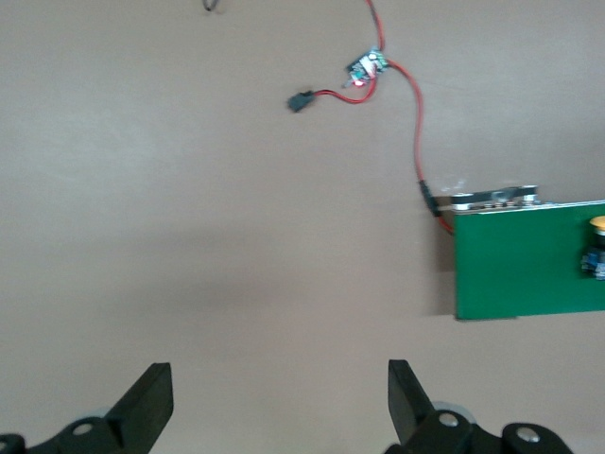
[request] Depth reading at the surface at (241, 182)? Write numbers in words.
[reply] Five hundred sixty-one millimetres
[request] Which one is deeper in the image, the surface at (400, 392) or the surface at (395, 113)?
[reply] The surface at (395, 113)
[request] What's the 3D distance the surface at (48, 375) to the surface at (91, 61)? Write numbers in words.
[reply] Five hundred forty millimetres
